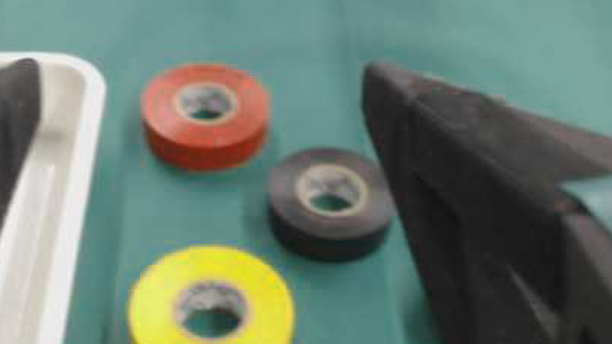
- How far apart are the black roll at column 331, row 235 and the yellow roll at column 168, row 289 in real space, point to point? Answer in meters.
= 0.088
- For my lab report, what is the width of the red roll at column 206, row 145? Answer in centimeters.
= 7.3
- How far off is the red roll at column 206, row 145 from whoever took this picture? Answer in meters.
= 0.539
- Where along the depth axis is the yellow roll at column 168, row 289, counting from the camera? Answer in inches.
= 17.9
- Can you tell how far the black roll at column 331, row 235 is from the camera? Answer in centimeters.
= 48.3
